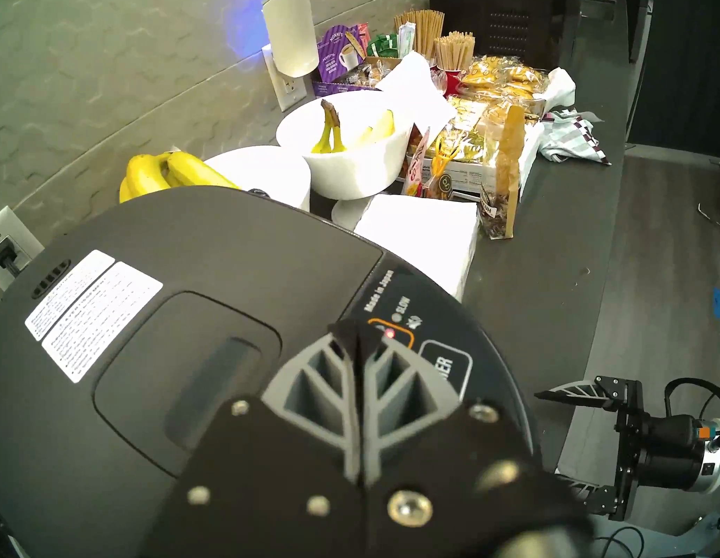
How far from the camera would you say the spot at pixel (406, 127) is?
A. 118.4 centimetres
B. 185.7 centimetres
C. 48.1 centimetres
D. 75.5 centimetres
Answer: C. 48.1 centimetres
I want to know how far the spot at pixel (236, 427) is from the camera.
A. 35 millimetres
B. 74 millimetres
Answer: B. 74 millimetres
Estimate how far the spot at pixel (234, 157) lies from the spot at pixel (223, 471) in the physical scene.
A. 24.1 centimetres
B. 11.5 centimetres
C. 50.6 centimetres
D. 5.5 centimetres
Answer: C. 50.6 centimetres
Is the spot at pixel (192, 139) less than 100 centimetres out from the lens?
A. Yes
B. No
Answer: A. Yes
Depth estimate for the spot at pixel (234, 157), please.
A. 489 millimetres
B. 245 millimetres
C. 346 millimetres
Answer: A. 489 millimetres
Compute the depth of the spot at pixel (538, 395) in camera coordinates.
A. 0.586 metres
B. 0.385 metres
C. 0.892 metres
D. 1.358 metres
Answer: B. 0.385 metres
